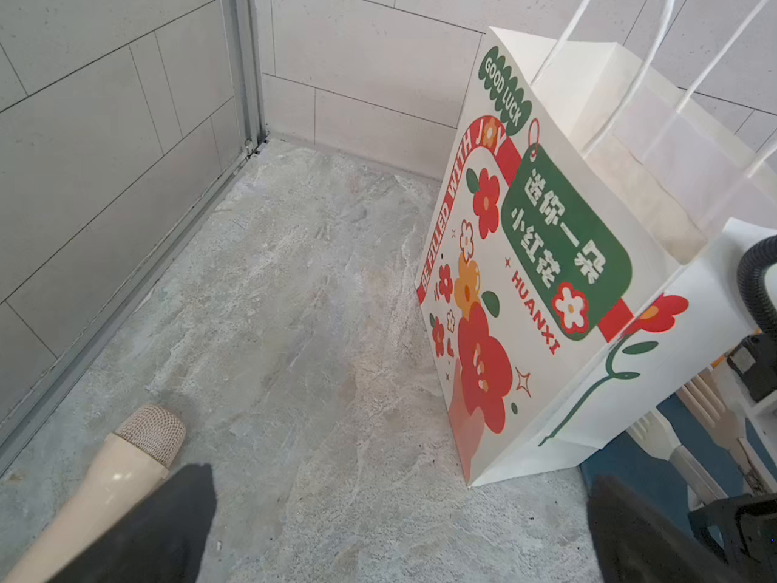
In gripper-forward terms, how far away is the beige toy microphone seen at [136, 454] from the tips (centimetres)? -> 14.3 centimetres
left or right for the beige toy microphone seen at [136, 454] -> left
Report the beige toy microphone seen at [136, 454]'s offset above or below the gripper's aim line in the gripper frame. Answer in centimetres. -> down by 16.6 centimetres
